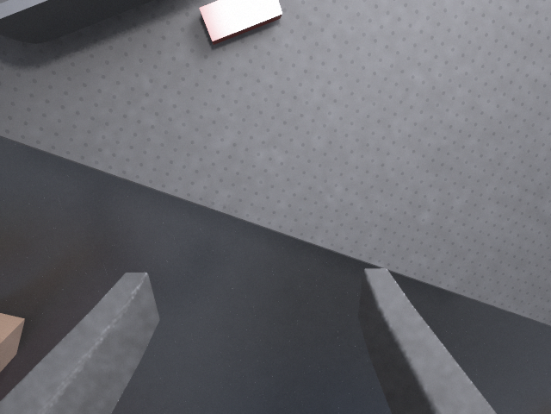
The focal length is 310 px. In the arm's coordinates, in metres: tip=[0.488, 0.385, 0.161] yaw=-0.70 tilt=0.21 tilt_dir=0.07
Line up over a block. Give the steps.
Block: pixel (238, 16)
Where the gripper would land: (240, 169)
Offset right in the picture ≈ 0.006 m
Offset up in the picture ≈ 0.131 m
Picture right, in the arm's axes = (cos(yaw), sin(yaw)) = (cos(-0.70), sin(-0.70)) = (0.765, -0.644)
Picture up, in the arm's axes = (-sin(yaw), cos(yaw)) = (0.644, 0.765)
Move = offset right × picture right + offset up × picture up = 0.006 × (0.765, -0.644) + 0.131 × (0.644, 0.765) = (0.089, 0.096) m
Goal = tip + move = (0.488, 0.385) + (0.089, 0.096) = (0.577, 0.481) m
Distance to move = √(0.089² + 0.096²) = 0.131 m
Lined up already (within 0.02 m)? 0.131 ≥ 0.02, so no
